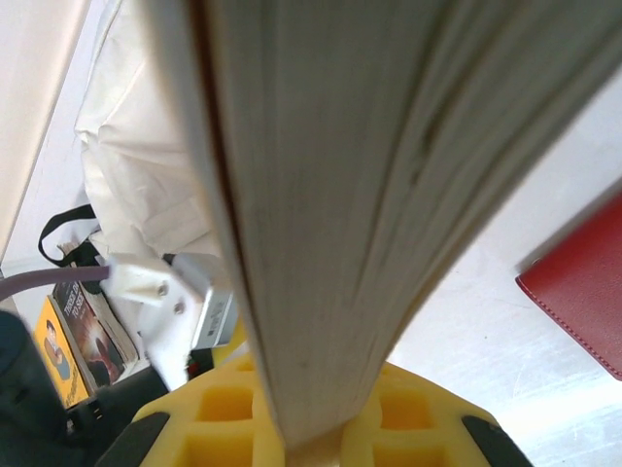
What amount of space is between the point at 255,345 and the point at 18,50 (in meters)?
0.641

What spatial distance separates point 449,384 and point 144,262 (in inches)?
8.65

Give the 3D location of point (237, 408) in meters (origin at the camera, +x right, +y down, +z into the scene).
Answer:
(-0.013, 0.033, 0.071)

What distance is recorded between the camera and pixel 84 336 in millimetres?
582

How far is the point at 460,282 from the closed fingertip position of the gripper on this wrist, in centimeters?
19.0

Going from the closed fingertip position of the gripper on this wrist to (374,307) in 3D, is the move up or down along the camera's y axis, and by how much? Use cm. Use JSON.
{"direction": "up", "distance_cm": 2.3}

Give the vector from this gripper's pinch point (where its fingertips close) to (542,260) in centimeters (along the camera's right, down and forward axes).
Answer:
(13.4, -1.8, 12.5)

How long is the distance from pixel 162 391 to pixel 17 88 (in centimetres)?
55.7

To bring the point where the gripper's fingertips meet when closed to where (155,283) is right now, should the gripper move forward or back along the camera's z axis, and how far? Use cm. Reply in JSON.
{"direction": "forward", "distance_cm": 10.6}

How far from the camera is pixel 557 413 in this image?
9.15 inches

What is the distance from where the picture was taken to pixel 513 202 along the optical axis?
0.231 metres

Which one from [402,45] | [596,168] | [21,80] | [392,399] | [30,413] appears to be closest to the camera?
[402,45]

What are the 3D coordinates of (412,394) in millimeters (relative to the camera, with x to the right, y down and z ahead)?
(19, 29, 69)

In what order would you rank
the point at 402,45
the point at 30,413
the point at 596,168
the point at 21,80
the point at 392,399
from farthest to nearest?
the point at 21,80, the point at 596,168, the point at 30,413, the point at 392,399, the point at 402,45

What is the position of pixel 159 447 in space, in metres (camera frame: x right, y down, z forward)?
(-0.022, 0.031, 0.055)

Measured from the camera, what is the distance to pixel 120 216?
45.0 cm

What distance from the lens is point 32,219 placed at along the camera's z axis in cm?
67.1

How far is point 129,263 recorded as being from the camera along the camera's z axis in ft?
0.681

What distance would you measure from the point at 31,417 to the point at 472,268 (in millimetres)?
248

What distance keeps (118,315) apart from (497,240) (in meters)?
0.499

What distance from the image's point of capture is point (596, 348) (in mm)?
203

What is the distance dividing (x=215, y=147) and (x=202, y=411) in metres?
0.045

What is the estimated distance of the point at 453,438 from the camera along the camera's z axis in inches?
2.24

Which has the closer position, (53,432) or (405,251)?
(405,251)

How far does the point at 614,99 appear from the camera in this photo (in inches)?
7.73

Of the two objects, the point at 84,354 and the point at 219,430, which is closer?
the point at 219,430

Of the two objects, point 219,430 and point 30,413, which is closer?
point 219,430
